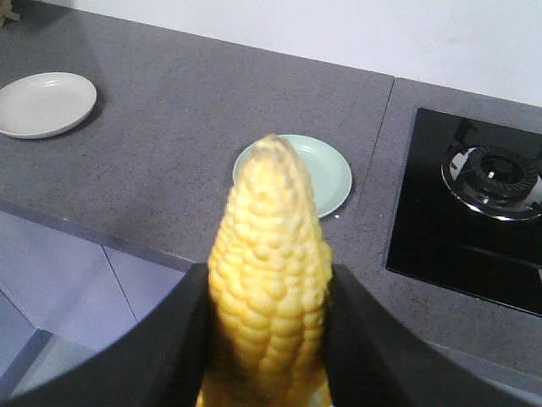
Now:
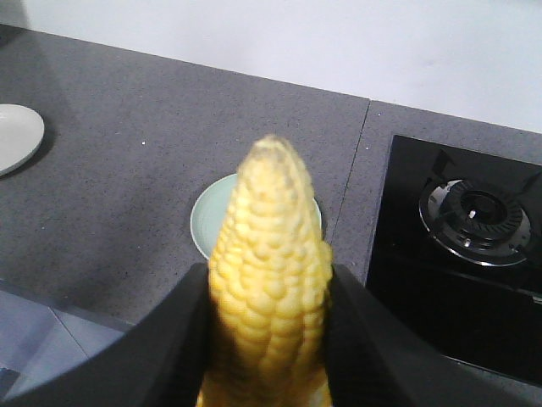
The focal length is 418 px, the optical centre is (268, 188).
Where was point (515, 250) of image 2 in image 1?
[530, 207]
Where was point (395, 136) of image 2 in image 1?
[419, 109]
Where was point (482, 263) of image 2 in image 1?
[499, 217]
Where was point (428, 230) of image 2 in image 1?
[450, 188]
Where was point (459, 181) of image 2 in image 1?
[479, 148]
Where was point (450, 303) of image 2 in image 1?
[470, 250]
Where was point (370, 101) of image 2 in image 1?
[395, 78]
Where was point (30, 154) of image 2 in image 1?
[84, 116]
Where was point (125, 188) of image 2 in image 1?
[171, 148]
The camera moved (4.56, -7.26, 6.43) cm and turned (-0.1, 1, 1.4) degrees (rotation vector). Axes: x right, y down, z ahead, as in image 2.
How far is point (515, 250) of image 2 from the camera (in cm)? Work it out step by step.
Same point in image 1: (530, 207)
Lens distortion: small
Corrected for the turn = (530, 207) rotated by (0.1, -1, -1.4) degrees = (520, 200)
Shift in y = 200 - 250 = -50 px
Pixels from centre = 200 - 188 = 12 px
Depth = (focal length · move down - pixels from centre · move ahead) / shift = (418 · (-7.26) - 12 · 6.43) / (-50) = (-3034.68 - 77.16) / (-50) = -3111.84 / (-50) = 62.2 cm
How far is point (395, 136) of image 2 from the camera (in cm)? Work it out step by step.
Same point in image 1: (419, 109)
Lens distortion: small
Corrected for the turn = (419, 109) rotated by (0.1, -1, -1.4) degrees = (409, 105)
Shift in y = 105 - 136 = -31 px
Pixels from centre = 105 - 188 = -83 px
Depth = (focal length · move down - pixels from centre · move ahead) / shift = (418 · (-7.26) - (-83) · 6.43) / (-31) = (-3034.68 - (-533.69)) / (-31) = -2500.99 / (-31) = 80.7 cm
